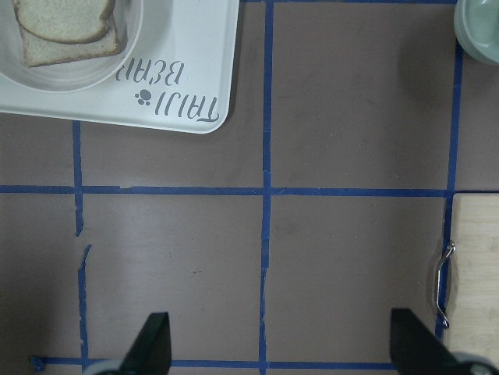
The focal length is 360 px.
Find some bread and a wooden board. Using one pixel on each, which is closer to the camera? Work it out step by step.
Bread: pixel (61, 21), depth ≈ 42.2 cm
Wooden board: pixel (472, 333), depth ≈ 47.5 cm
Compare the depths: 42.2 < 47.5
Closer to the camera: bread
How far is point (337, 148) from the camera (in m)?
0.463
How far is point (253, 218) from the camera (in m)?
0.474
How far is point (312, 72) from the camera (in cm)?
45.3
